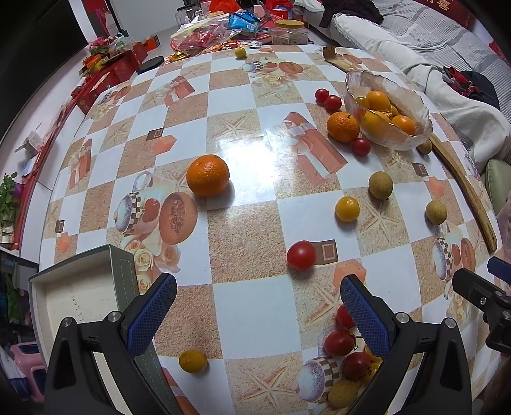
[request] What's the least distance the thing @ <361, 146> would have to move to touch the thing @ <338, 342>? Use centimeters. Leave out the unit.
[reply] 16.9
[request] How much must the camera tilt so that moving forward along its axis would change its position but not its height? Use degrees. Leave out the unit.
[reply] 66
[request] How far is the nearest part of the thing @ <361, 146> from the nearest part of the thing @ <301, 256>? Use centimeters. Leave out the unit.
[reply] 11.5
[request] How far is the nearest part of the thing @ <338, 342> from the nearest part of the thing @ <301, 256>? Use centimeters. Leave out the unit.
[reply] 5.5
